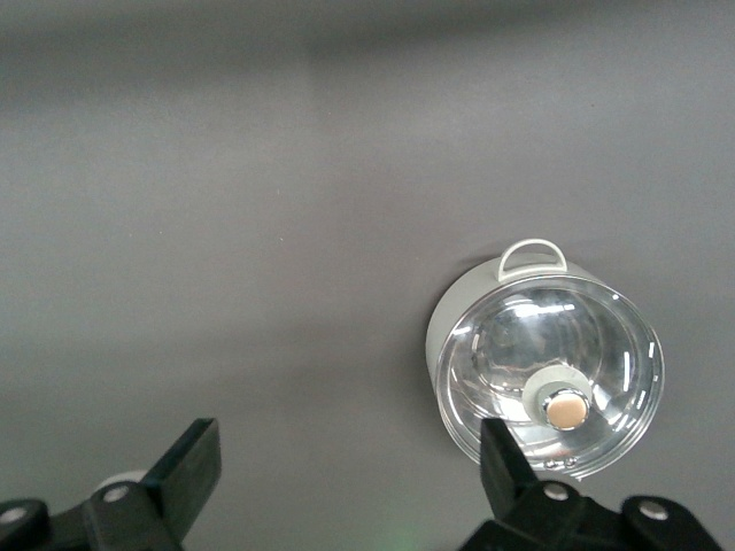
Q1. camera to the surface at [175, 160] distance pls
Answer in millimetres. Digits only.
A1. 569

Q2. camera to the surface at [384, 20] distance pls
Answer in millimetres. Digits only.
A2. 524

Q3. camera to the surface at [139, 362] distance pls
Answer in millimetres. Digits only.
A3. 630

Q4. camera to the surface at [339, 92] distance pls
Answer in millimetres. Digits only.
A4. 543

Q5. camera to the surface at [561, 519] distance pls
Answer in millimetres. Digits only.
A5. 95

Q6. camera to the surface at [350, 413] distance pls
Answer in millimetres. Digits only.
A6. 632

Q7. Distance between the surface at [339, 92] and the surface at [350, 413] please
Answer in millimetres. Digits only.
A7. 431

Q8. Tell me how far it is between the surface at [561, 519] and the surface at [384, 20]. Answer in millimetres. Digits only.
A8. 559

